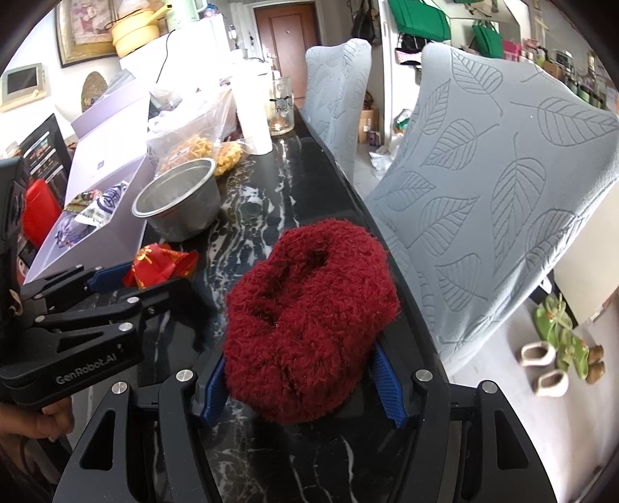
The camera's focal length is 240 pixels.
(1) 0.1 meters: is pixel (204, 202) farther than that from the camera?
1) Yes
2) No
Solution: 1
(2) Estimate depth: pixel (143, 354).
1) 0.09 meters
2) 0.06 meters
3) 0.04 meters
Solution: 1
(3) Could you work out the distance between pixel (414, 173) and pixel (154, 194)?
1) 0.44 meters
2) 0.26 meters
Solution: 1
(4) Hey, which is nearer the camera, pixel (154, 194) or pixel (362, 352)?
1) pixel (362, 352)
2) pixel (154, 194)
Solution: 1
